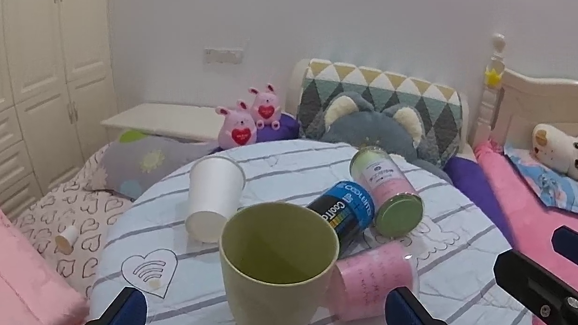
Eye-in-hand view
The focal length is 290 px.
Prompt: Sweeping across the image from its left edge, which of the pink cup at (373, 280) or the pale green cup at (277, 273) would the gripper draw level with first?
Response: the pale green cup

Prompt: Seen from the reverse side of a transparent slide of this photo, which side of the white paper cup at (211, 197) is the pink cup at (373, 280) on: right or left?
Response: left

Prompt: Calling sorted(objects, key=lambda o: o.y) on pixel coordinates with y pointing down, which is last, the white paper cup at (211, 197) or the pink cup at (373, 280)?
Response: the pink cup

